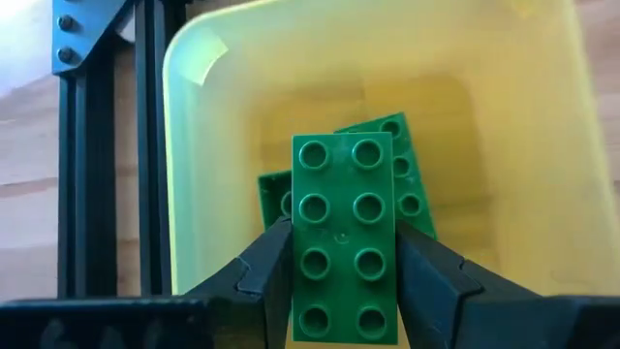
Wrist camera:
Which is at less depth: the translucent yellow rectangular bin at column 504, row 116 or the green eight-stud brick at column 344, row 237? The green eight-stud brick.
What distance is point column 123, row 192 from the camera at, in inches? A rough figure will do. Roughly 8 in.
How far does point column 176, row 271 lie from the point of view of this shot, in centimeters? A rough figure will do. Roughly 10 cm.
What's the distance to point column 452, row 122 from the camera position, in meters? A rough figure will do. Roughly 0.15 m.
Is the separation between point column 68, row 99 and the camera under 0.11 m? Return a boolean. False
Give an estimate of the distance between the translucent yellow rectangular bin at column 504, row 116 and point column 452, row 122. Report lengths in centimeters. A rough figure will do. Roughly 2 cm.
